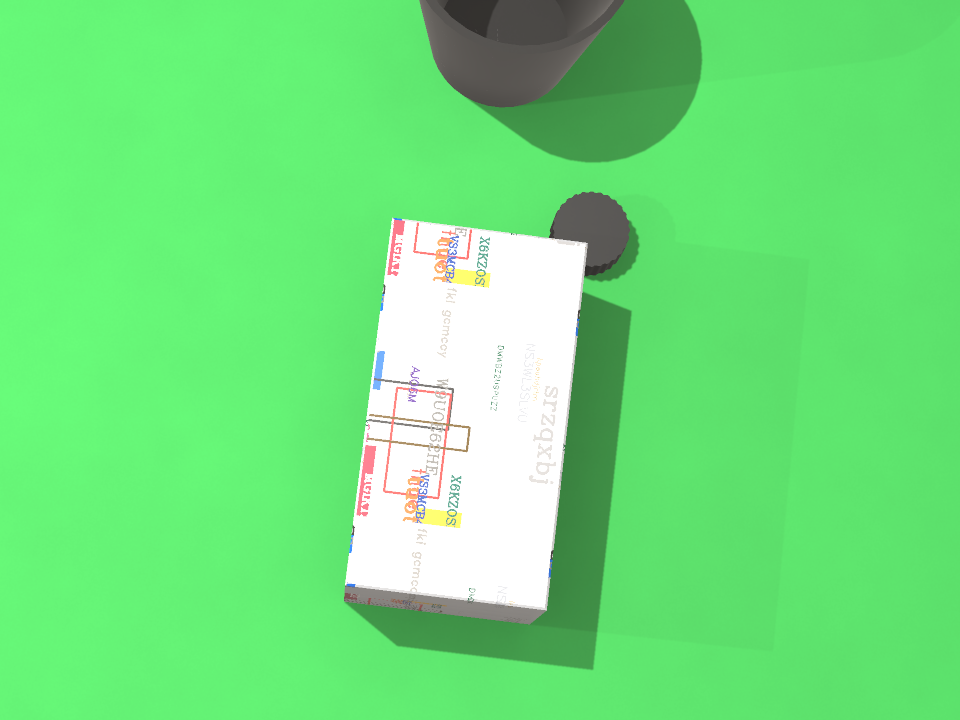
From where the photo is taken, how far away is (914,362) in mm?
856

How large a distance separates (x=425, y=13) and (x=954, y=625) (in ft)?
0.953

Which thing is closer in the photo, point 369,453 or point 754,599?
point 369,453

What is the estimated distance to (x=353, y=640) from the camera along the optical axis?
825mm

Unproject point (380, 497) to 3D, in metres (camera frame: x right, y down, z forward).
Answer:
(-0.033, 0.045, 0.765)

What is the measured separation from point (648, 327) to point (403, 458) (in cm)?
12.9

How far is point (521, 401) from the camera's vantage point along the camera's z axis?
2.538 ft

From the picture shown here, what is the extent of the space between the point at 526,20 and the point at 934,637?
27.2cm

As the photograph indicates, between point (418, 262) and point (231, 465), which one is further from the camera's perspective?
point (231, 465)

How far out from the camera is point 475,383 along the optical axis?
774 mm

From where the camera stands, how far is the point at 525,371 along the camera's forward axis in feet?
2.544

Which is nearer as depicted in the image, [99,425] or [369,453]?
[369,453]

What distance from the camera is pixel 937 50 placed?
0.878m

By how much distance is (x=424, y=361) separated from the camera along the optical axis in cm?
77.4

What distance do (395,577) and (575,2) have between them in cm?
23.0

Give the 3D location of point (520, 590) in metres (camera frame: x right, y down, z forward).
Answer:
(0.013, 0.076, 0.762)

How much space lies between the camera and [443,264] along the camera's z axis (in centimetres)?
78.0
